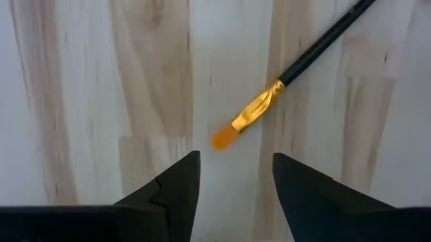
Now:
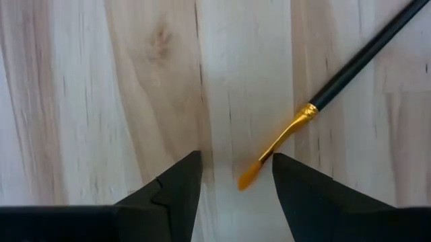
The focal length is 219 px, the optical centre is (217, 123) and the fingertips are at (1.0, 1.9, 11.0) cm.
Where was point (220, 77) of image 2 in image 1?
[204, 45]
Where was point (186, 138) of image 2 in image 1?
[171, 97]
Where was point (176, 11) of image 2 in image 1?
out of view
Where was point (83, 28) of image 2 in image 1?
out of view
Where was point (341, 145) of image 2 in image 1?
[302, 117]
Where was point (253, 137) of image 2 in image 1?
[228, 101]
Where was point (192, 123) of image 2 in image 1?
[178, 84]
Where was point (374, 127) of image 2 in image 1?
[334, 104]
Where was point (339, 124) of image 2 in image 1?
[302, 99]
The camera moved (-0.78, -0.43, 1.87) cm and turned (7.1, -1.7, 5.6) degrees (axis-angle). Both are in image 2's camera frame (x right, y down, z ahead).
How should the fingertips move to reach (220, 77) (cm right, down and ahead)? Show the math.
Match in image 1: (204, 45)
Lens distortion: small
With the camera's turn undone = (204, 45) rotated by (-7.1, 1.7, -5.6) degrees = (205, 76)
Parallax in x = 205 - 220 = -15 px
Pixels from centre = 205 - 217 = -12 px
Depth = (focal length · move right - pixels from centre · move ahead) / parallax = (219 · (-0.78) - (-12) · 1.87) / (-15) = (-170.82 - (-22.44)) / (-15) = -148.38 / (-15) = 9.9 cm
Right of the camera = (x - centre x) · depth / focal length = (220 - 217) · 9.9 / 219 = 0.1 cm
Down from the camera = (y - centre y) · depth / focal length = (77 - 123) · 9.9 / 219 = -2.1 cm
From the fingertips = (right, down, depth) - fingertips = (0.1, -2.1, 9.9) - (1.0, 1.9, 11.0) = (-0.9, -4.0, -1.1) cm
If I closed now, would that point be between the fingertips? no
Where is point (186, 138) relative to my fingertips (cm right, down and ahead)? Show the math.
Match in image 1: (171, 97)
Lens distortion: small
With the camera's turn undone = (171, 97) rotated by (-7.1, 1.7, -5.6) degrees = (177, 129)
Parallax in x = 177 - 186 = -9 px, too small to triangulate
Depth by eye ≈ 10.3 cm
Right of the camera = (x - centre x) · depth / focal length = (186 - 217) · 10.3 / 219 = -1.5 cm
Down from the camera = (y - centre y) · depth / focal length = (138 - 123) · 10.3 / 219 = 0.7 cm
From the fingertips = (right, down, depth) - fingertips = (-1.5, 0.7, 10.3) - (1.0, 1.9, 11.0) = (-2.5, -1.2, -0.7) cm
If I closed now, would that point be between the fingertips? maybe
